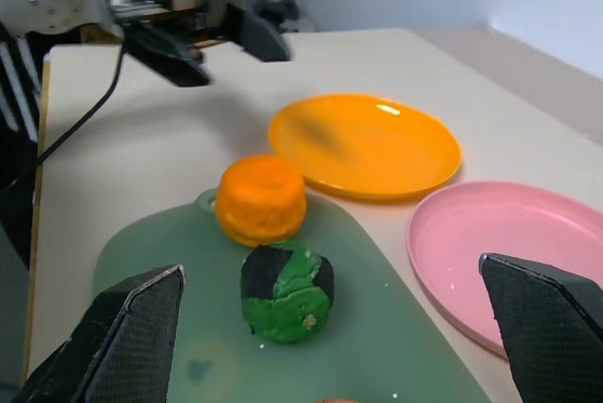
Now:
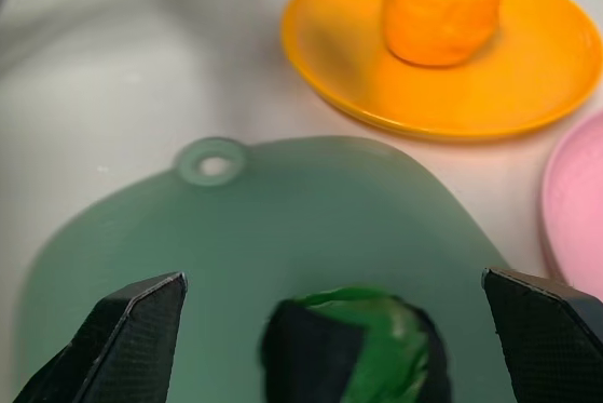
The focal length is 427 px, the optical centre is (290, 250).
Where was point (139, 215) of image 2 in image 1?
[173, 224]
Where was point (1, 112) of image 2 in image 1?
[89, 166]
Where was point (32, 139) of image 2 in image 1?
[108, 182]
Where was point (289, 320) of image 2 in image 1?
[256, 251]
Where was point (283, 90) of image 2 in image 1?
hidden
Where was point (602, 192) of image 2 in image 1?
[452, 230]
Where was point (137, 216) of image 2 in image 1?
[172, 224]
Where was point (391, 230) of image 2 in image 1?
[323, 242]
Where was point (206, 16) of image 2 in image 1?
[222, 124]
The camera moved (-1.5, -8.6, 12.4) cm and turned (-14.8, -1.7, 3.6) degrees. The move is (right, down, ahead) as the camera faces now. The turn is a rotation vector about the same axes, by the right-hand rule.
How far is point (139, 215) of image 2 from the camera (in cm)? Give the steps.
In image 1: (173, 224)
Lens distortion: small
Without the rotation = (173, 224) rotated by (14.8, 1.7, -3.6) degrees = (176, 117)
Parallax in y = 117 - 215 = -98 px
Pixels from centre = 117 - 250 = -133 px
Depth = (focal length * move down - pixels from centre * move ahead) / parallax = (427 * (-8.6) - (-133) * 12.4) / (-98) = (-3672.2 - (-1649.2)) / (-98) = -2023 / (-98) = 20.6 cm
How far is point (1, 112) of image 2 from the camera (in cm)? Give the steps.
In image 1: (89, 166)
Lens distortion: small
Without the rotation = (89, 166) rotated by (14.8, 1.7, -3.6) degrees = (79, 59)
Parallax in x = 79 - 1 = 78 px
Pixels from centre = 79 - 290 = -211 px
Depth = (focal length * move right - pixels from centre * move ahead) / parallax = (427 * (-1.5) - (-211) * 12.4) / 78 = (-640.5 - (-2616.4)) / 78 = 1975.9 / 78 = 25.3 cm
